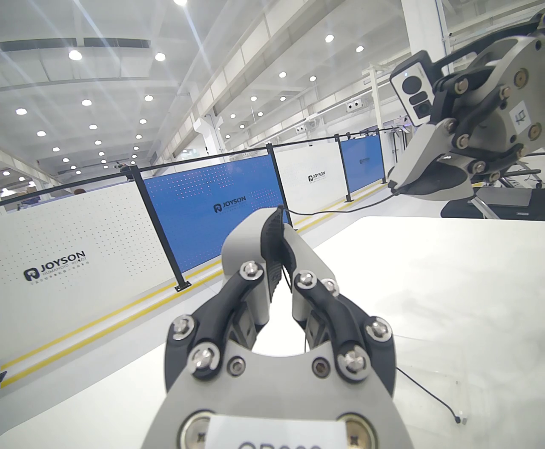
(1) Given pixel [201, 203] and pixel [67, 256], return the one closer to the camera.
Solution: pixel [67, 256]
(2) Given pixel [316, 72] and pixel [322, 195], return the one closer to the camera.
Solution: pixel [322, 195]
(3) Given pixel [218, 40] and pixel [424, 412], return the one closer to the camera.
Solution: pixel [424, 412]
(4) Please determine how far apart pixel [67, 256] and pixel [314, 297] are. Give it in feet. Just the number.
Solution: 7
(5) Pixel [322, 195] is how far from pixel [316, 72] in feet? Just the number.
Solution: 13
